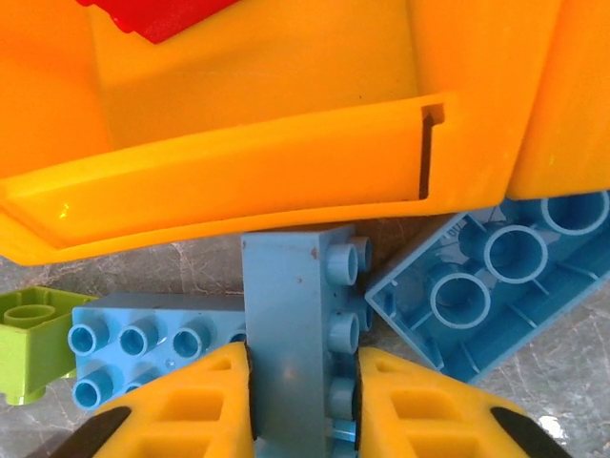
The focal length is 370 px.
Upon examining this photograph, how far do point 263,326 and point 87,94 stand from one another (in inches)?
3.58

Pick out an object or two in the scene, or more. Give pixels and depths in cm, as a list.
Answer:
- upturned blue brick (496, 278): 9.2 cm
- flat blue brick (144, 338): 10.2 cm
- lime brick (29, 338): 9.9 cm
- light blue brick (298, 324): 7.8 cm

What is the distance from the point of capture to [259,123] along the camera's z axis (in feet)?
0.232

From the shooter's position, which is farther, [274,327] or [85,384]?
[85,384]

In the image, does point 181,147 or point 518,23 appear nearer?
point 518,23

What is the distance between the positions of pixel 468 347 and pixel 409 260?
0.097ft

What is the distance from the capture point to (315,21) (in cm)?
10.7

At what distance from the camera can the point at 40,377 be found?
4.07 inches

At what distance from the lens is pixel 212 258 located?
121mm

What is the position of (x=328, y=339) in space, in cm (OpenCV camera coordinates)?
(0.4, 2.4, 8.0)

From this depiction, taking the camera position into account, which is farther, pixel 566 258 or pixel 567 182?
pixel 566 258

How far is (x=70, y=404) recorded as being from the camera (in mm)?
136

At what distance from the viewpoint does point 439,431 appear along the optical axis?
0.057 meters

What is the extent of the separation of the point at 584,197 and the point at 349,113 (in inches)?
2.39

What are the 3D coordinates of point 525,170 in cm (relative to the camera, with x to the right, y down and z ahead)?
(3.8, -1.0, 6.4)

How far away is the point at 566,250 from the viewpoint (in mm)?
90

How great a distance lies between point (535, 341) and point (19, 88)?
0.498ft

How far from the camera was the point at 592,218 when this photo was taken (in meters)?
0.081
